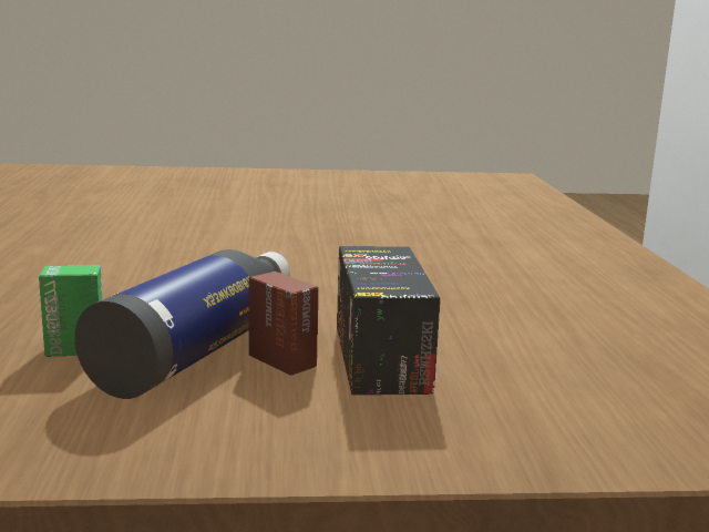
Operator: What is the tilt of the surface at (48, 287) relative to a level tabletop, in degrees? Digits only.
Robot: 90
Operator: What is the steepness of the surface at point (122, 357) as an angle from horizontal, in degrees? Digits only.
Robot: 90
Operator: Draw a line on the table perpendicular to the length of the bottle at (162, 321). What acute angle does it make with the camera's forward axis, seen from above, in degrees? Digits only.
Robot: 66
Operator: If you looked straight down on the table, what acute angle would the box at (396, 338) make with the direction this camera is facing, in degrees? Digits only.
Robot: 6
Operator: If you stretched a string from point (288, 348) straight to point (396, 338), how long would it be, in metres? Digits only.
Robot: 0.074
